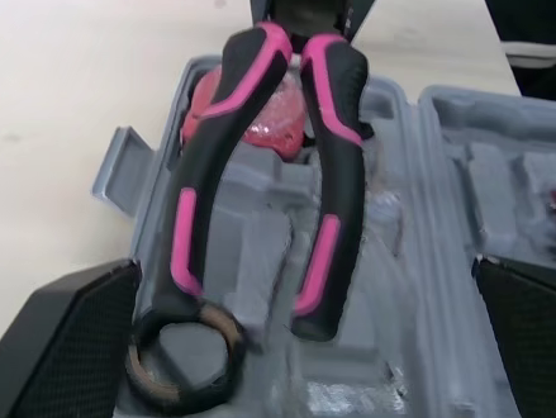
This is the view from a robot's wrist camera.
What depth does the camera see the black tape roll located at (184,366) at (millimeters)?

173 mm

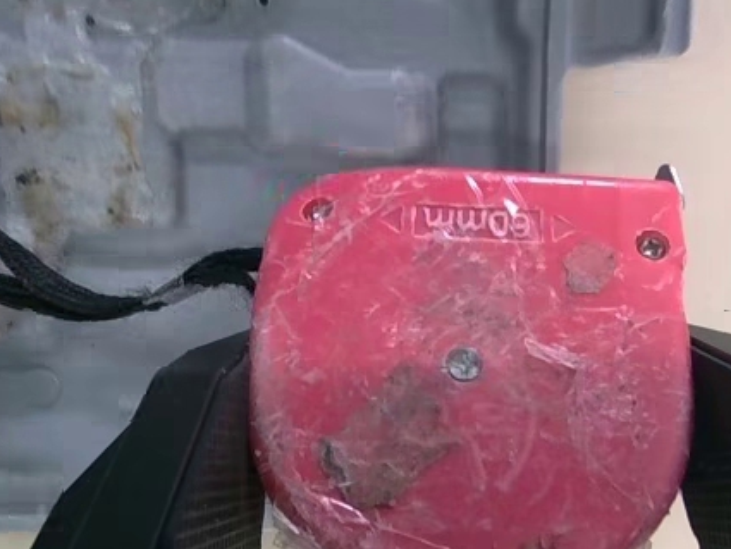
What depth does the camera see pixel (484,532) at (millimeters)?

77 mm

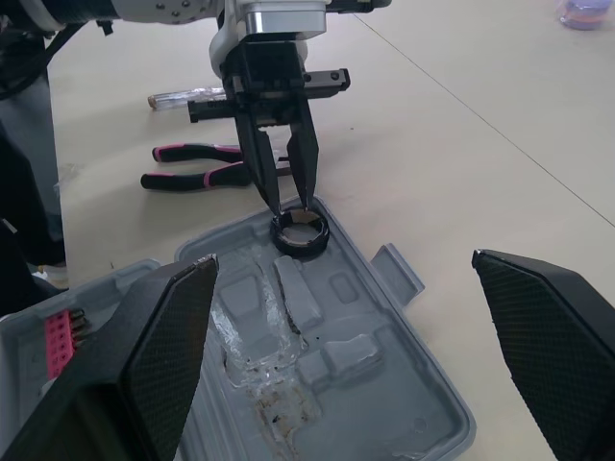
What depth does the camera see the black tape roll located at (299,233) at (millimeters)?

295 mm

